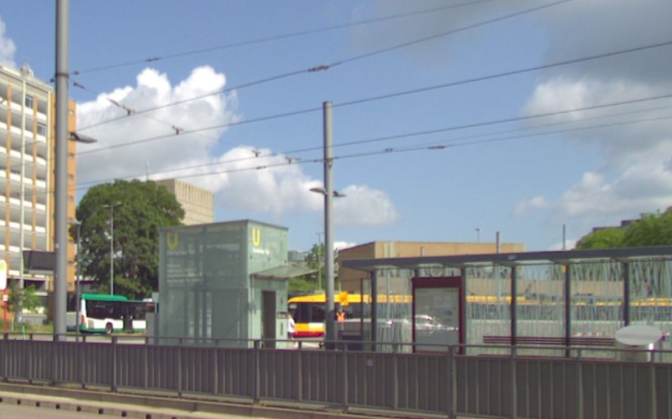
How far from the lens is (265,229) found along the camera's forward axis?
26714 millimetres

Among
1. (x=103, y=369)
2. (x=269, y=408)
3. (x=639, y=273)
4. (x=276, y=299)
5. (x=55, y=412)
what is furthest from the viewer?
(x=276, y=299)

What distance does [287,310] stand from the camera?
2763 cm

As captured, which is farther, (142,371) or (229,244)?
(229,244)

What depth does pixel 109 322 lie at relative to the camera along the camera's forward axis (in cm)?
6283

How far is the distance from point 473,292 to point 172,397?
1100cm

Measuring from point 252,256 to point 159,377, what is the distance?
13.0 metres

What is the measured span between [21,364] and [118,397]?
2674 mm

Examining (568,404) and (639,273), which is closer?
(568,404)

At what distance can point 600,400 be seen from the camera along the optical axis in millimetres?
9629

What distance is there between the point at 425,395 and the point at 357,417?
929 mm

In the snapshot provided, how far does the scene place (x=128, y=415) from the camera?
11931mm

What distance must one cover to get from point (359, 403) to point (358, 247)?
202 feet

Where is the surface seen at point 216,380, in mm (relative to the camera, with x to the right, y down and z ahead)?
(-1754, 2474, 11937)

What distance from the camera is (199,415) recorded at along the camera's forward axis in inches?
456

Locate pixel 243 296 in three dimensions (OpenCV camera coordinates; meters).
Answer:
(-2.84, 2.61, 25.11)

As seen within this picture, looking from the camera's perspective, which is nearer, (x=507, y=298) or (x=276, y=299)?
(x=507, y=298)

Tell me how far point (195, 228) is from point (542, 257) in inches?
450

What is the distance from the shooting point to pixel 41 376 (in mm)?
13723

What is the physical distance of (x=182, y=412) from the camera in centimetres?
1181

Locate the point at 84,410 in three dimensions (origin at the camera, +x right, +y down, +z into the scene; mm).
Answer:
(-3959, 3114, 12324)

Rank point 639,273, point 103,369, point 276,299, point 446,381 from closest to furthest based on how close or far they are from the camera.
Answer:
point 446,381 → point 103,369 → point 639,273 → point 276,299

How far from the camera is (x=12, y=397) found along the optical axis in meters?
13.3
